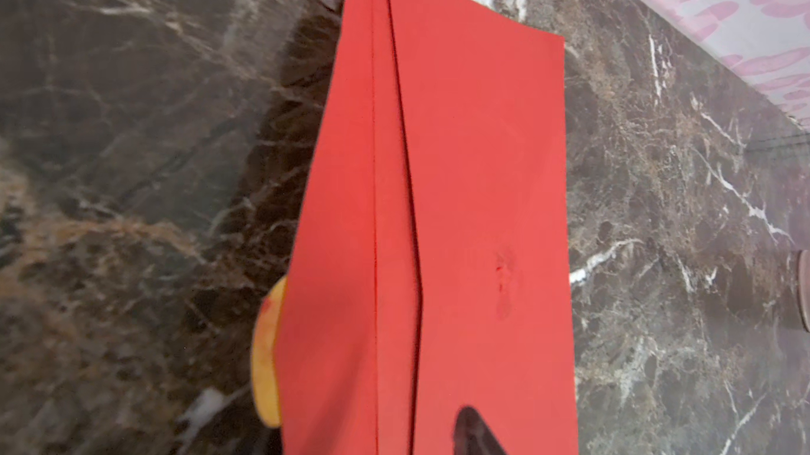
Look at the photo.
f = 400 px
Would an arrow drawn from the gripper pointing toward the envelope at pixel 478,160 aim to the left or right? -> right
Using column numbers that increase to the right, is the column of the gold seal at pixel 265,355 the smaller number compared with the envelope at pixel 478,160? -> yes
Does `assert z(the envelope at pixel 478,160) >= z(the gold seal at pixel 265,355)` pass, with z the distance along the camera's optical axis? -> yes
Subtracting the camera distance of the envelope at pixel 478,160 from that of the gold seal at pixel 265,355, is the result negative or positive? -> negative
